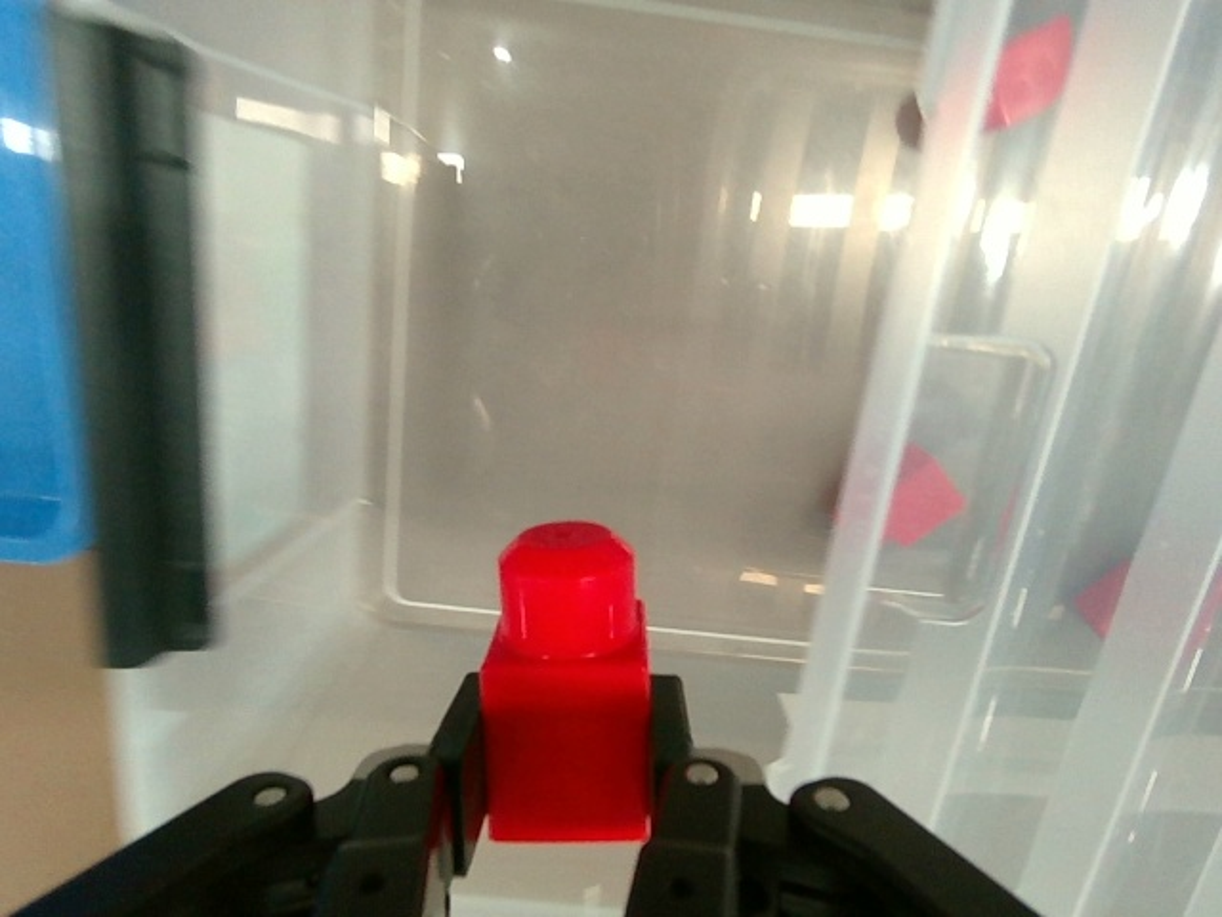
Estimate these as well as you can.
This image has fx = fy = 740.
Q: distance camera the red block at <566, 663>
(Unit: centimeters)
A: 13.8 cm
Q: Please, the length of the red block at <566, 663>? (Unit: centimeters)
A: 6.2 cm
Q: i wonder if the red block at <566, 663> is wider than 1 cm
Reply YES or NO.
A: YES
